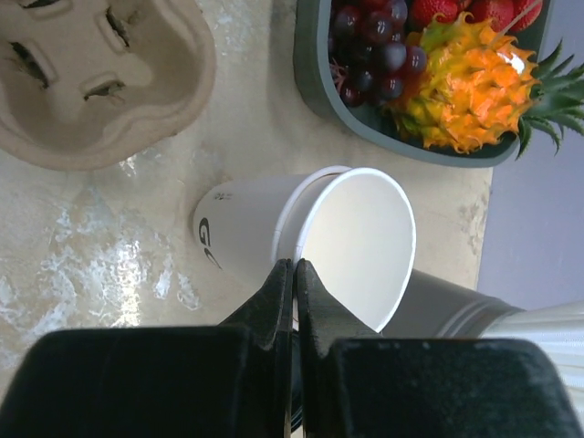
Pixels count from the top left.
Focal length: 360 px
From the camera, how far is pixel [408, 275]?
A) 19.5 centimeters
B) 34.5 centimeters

A

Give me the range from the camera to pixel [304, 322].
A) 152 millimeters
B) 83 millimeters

B

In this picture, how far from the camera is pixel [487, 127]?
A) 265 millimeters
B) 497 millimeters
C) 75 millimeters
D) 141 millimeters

A

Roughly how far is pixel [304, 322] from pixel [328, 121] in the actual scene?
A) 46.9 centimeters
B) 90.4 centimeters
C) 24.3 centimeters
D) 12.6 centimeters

C

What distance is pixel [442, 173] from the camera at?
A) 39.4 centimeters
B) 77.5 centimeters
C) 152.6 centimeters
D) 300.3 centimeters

A

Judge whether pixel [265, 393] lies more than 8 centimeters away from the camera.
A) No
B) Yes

A

